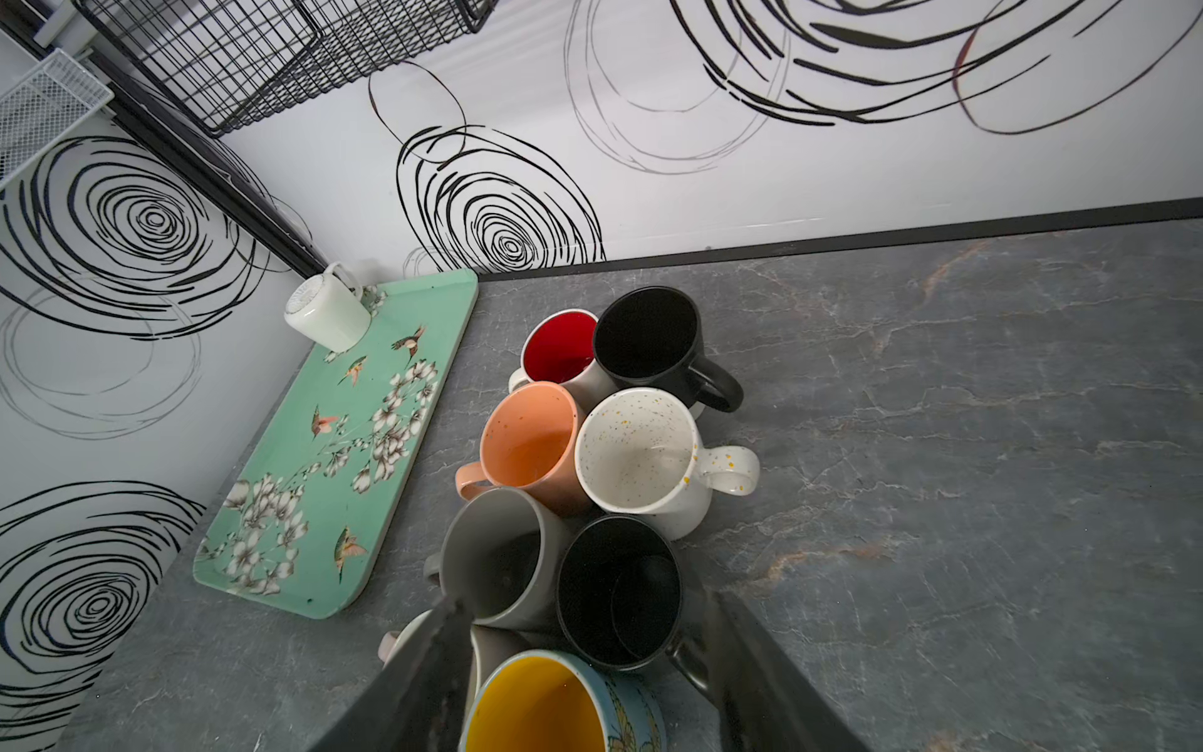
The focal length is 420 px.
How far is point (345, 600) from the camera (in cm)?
42.4
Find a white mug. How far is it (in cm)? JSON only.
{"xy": [328, 314], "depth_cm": 63.0}
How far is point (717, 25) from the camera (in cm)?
34.4
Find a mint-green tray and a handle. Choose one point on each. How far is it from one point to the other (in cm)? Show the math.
Mint-green tray: pixel (290, 546), depth ≈ 50.2 cm
Handle: pixel (720, 393), depth ≈ 30.4 cm
Difference in the image plane ≈ 48.7 cm
Depth difference = 50.2 - 30.4 = 19.8 cm
Total distance = √(difference in the image plane² + depth difference²) = √(48.7² + 19.8²) = 52.6 cm
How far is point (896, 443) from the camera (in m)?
0.32
